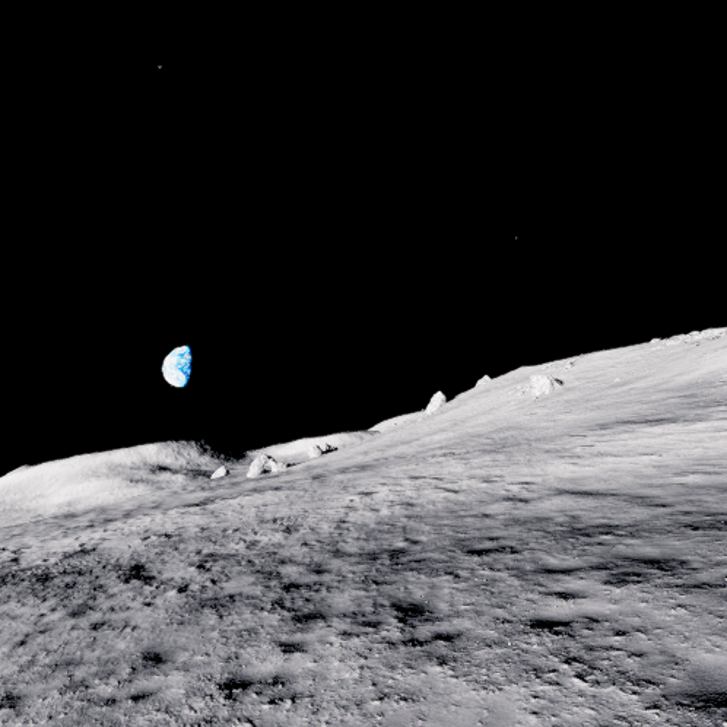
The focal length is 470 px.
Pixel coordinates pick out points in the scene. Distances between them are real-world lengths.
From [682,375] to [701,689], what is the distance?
3774cm

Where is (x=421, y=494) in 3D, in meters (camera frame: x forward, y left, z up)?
(19.37, -2.47, -5.67)

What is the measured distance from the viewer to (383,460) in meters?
39.8

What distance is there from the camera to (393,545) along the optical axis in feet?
39.0

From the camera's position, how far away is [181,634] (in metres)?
8.06

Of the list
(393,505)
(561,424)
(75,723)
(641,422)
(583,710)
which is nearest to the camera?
(583,710)

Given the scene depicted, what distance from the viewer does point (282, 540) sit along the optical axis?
1555 centimetres

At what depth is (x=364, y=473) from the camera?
3209 centimetres

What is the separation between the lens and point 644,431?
22.3 m

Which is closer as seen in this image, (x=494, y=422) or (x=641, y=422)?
(x=641, y=422)

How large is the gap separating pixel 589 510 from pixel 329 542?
7407 mm

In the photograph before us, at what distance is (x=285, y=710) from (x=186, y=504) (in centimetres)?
4023

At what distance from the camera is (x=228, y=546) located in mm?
16464

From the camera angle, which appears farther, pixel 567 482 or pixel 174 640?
pixel 567 482

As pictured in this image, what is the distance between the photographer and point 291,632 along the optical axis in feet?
23.5

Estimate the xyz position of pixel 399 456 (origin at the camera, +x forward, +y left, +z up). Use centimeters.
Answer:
(3998, -315, -833)

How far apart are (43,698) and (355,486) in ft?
66.2

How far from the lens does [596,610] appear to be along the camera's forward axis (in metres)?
5.90

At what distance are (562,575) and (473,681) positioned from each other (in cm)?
342

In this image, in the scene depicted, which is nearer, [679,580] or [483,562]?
[679,580]

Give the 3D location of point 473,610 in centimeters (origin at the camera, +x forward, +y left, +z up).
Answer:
(667, -165, -374)

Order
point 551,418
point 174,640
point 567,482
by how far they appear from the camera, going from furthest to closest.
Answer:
point 551,418, point 567,482, point 174,640

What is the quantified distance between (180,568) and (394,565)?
7.82 metres
